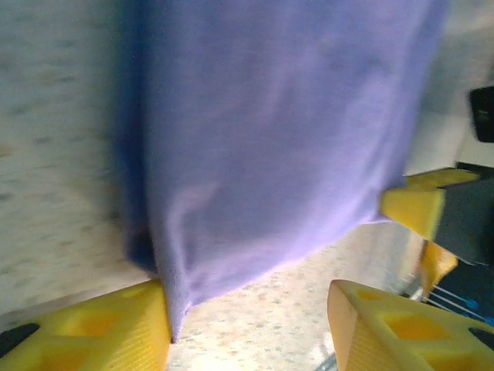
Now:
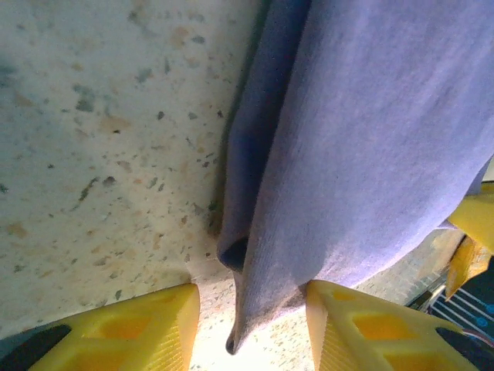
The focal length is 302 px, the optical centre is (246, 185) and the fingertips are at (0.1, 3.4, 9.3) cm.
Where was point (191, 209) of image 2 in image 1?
[93, 219]
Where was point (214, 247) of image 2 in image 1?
[121, 248]
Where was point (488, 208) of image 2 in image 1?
[419, 197]
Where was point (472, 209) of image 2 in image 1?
[406, 200]
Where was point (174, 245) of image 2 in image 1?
[83, 252]
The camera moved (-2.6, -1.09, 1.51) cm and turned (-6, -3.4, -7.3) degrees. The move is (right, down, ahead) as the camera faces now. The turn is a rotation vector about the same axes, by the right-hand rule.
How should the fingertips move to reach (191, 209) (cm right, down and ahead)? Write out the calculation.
Same point in image 1: (93, 219)
Lens distortion: small
Without the rotation = (93, 219) rotated by (6, 3.4, 7.3) degrees = (114, 169)
Disparity in x = 114 − 191 = -77 px
Pixels from centre = 114 − 246 = -132 px
Depth = (focal length × move right − pixels from centre × move ahead) ÷ disparity = (302 × (-2.6) − (-132) × 1.51) ÷ (-77) = (-785.2 − (-199.32)) ÷ (-77) = -585.88 ÷ (-77) = 7.6 cm
Right of the camera = (x − centre x) × depth ÷ focal length = (191 − 246) × 7.6 ÷ 302 = -1.4 cm
Down from the camera = (y − centre y) × depth ÷ focal length = (209 − 185) × 7.6 ÷ 302 = 0.6 cm
From the fingertips = (right, down, depth) − fingertips = (-1.4, 0.6, 7.6) − (0.1, 3.4, 9.3) = (-1.5, -2.8, -1.7) cm
Between the fingers? no
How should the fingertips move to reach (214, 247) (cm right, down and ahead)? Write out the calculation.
Same point in image 1: (121, 248)
Lens distortion: small
Without the rotation = (121, 248) rotated by (6, 3.4, 7.3) degrees = (138, 200)
Disparity in x = 138 − 214 = -76 px
Pixels from centre = 138 − 246 = -108 px
Depth = (focal length × move right − pixels from centre × move ahead) ÷ disparity = (302 × (-2.6) − (-108) × 1.51) ÷ (-76) = (-785.2 − (-163.08)) ÷ (-76) = -622.12 ÷ (-76) = 8.2 cm
Right of the camera = (x − centre x) × depth ÷ focal length = (214 − 246) × 8.2 ÷ 302 = -0.9 cm
Down from the camera = (y − centre y) × depth ÷ focal length = (247 − 185) × 8.2 ÷ 302 = 1.7 cm
From the fingertips = (right, down, depth) − fingertips = (-0.9, 1.7, 8.2) − (0.1, 3.4, 9.3) = (-1.0, -1.7, -1.1) cm
Between the fingers? no
